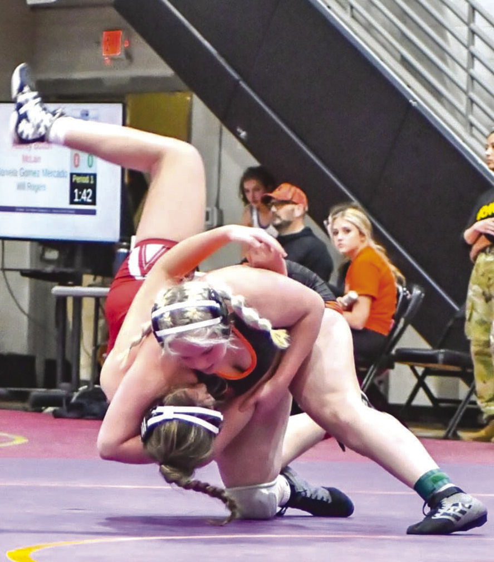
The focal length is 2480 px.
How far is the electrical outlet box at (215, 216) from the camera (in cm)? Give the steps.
Edge pixels: (214, 206), (214, 228)
True span ≈ 15.6 cm
Span in the image = 228 − 206 = 22 px
Depth = focal length × true span / span in the image = 2480 × 15.6 / 22 = 1758.5 cm
